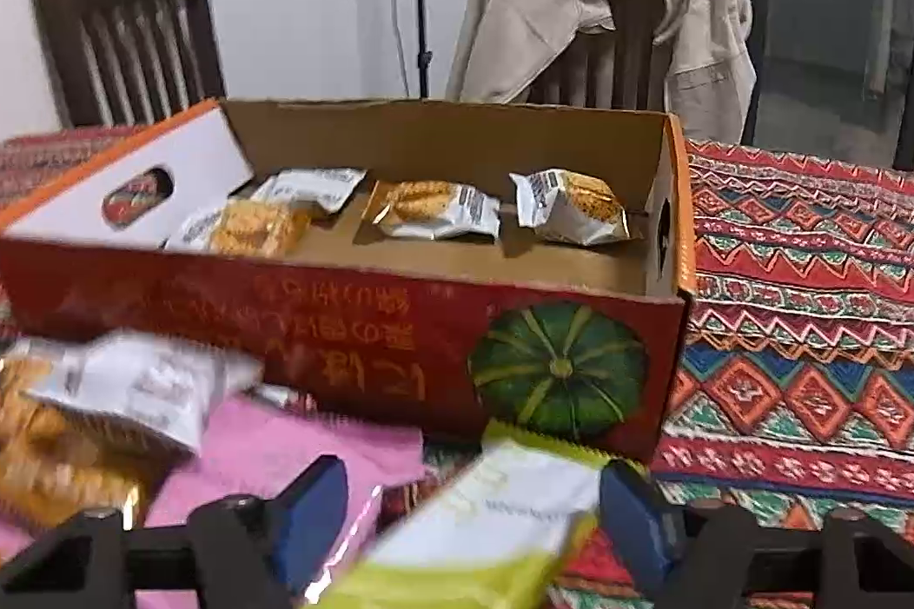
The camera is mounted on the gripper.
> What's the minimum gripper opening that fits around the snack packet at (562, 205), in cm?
5.8 cm.
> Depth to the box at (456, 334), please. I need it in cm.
21.0 cm.
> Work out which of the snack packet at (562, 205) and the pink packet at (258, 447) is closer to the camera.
The pink packet.
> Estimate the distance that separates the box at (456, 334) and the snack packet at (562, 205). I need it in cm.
16.9 cm.
